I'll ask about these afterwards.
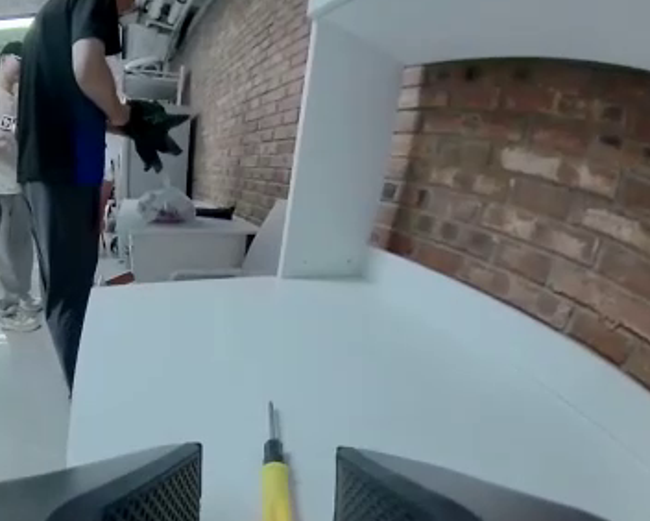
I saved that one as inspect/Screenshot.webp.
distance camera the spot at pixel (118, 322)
0.305 m
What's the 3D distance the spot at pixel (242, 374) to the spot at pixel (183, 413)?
0.082 m
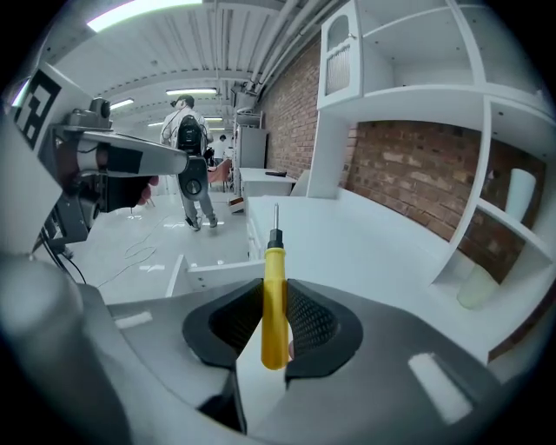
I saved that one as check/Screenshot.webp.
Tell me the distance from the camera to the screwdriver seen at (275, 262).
0.123 m
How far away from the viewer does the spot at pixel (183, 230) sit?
1.707 m
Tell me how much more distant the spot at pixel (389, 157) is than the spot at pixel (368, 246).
0.158 m
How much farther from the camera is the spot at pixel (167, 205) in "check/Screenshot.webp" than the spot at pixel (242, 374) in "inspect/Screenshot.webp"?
2.113 m
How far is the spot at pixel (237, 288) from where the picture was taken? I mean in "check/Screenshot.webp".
0.091 m
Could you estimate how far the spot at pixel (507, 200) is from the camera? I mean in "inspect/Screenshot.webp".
0.534 m
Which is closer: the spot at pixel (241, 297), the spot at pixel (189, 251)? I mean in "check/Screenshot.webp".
The spot at pixel (241, 297)
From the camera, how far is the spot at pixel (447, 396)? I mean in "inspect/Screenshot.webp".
0.309 m
